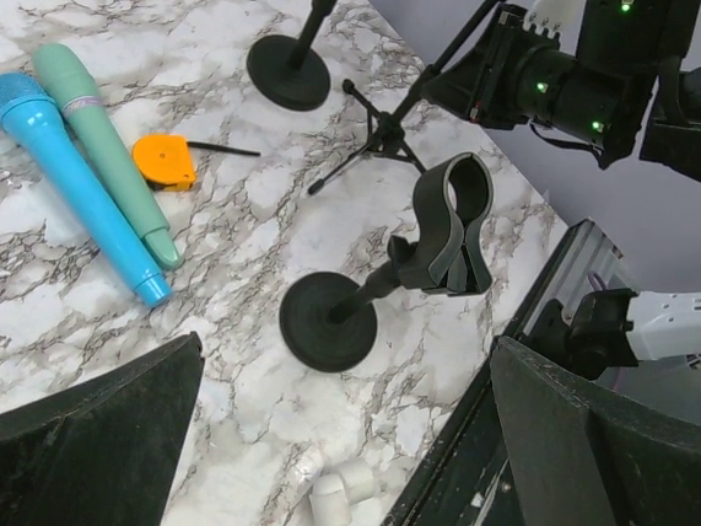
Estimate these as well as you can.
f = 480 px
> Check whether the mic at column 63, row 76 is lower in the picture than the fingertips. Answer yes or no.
no
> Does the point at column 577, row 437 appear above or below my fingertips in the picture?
below
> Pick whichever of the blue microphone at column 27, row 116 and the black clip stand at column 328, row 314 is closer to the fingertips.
the black clip stand
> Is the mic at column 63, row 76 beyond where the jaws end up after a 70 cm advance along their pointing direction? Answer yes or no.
no
